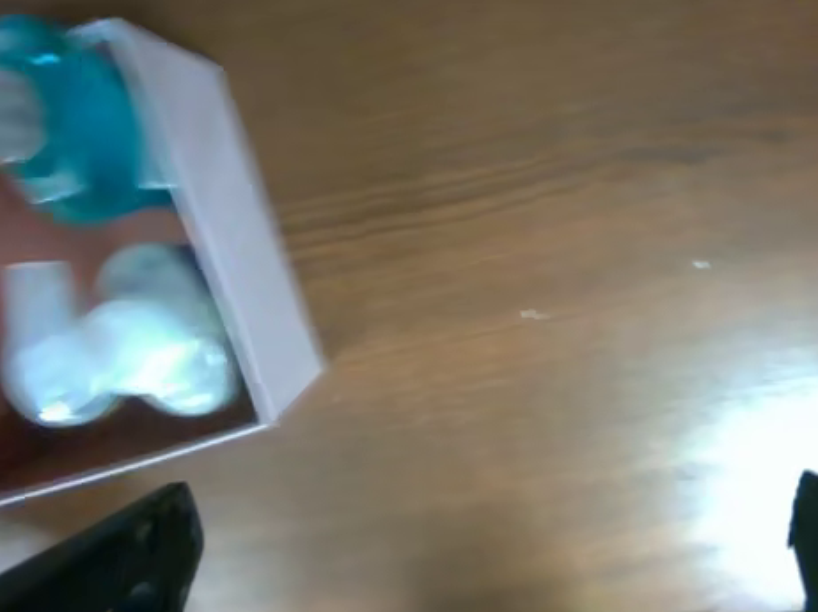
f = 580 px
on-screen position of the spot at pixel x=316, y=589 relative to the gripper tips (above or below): Below.
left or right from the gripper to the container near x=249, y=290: Left.
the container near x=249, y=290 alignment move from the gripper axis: Left: 115 mm, down: 44 mm.
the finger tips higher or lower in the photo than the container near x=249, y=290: Lower.
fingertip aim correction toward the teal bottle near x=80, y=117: Left: 151 mm, up: 45 mm.
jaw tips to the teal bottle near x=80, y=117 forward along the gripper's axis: 154 mm.
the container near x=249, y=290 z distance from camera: 291 mm.
